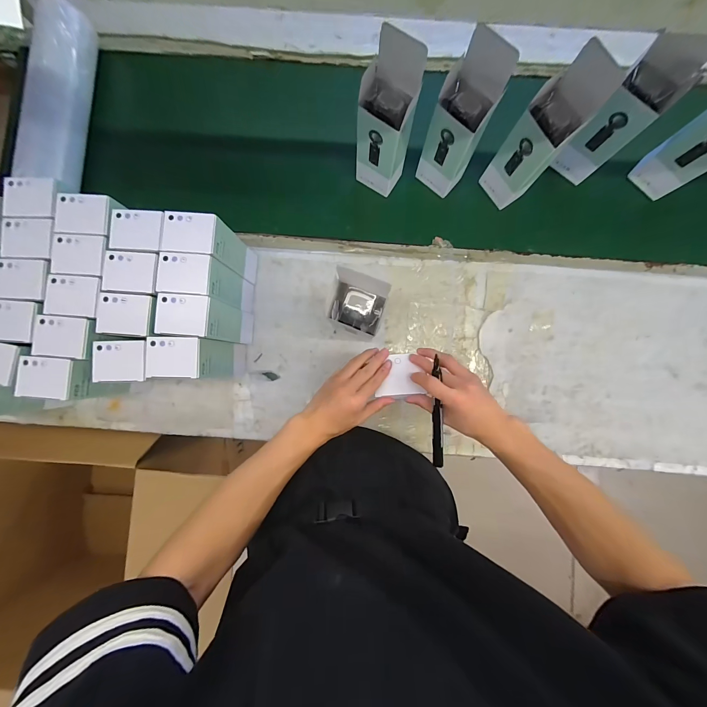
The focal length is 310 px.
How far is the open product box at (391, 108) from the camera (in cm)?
54.4
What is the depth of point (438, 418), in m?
0.42
